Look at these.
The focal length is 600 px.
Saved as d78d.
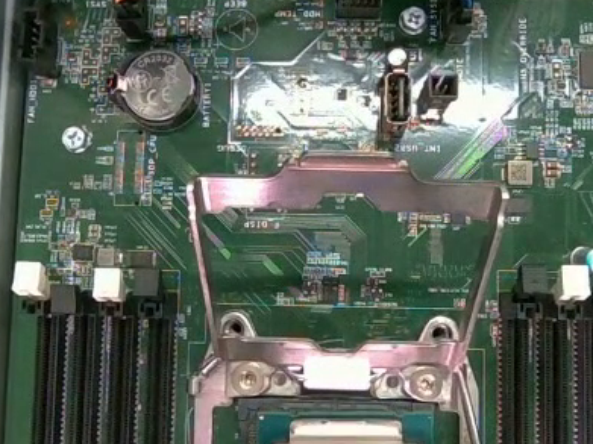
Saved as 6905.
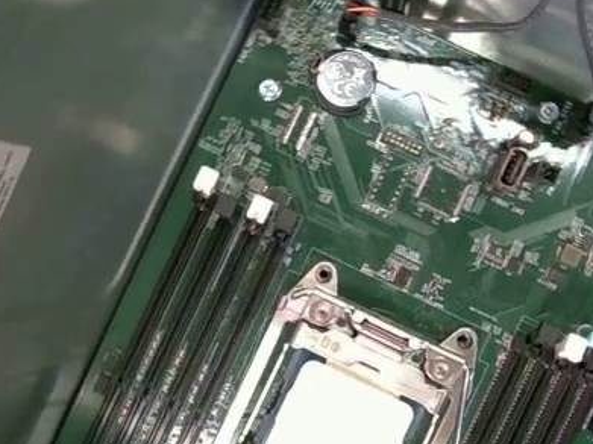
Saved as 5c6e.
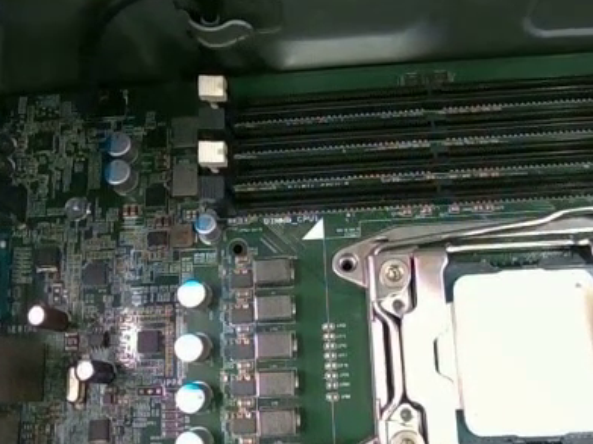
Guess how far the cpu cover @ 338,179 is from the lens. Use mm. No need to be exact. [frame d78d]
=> The cpu cover @ 338,179 sits about 108 mm away.
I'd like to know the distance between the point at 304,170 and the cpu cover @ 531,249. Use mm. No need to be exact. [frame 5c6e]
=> Roughly 69 mm in a straight line.
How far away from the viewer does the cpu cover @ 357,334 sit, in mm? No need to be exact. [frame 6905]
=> The cpu cover @ 357,334 sits about 210 mm away.
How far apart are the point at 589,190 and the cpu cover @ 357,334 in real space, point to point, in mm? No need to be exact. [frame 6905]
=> Estimated: 99 mm.
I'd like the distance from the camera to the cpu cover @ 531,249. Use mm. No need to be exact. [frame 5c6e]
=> It's roughly 165 mm from the lens.
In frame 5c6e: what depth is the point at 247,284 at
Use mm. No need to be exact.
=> Maybe 174 mm.
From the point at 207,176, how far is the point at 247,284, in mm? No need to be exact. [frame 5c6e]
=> Straight line: 33 mm.
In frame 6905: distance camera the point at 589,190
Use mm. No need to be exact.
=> Its depth is about 214 mm.
